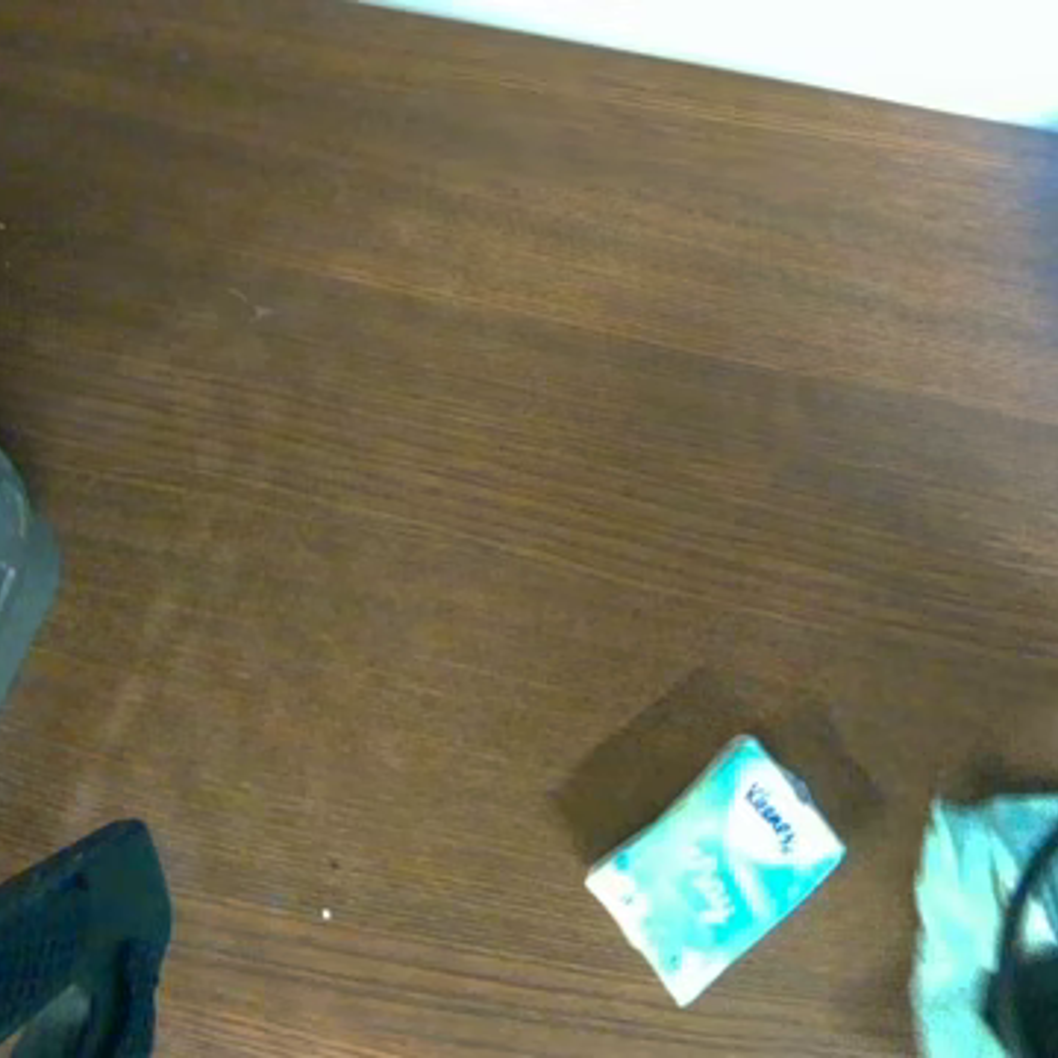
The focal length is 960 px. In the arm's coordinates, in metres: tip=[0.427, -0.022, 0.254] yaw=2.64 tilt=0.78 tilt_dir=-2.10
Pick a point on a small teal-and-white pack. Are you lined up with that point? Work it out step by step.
Small teal-and-white pack: pixel (715, 871)
Where the gripper would land if lowered straight down: (620, 857)
Gap right in the image ≈ 0.031 m
Gap up in the image ≈ -0.005 m
Image right, in the arm's axes = (cos(yaw), sin(yaw)) = (cos(2.64), sin(2.64)) = (-0.877, 0.481)
Image up, in the arm's axes = (-sin(yaw), cos(yaw)) = (-0.481, -0.877)
Move = gap right · image right + gap up · image up = 0.031 · (-0.877, 0.481) + (-0.005) · (-0.481, -0.877) = (-0.025, 0.019) m
New position = tip + move = (0.427, -0.022) + (-0.025, 0.019) = (0.402, -0.003) m
Distance to move = √((-0.025)² + 0.019²) = 0.031 m
Lined up (within 0.02 m)? 0.031 ≥ 0.02, so no
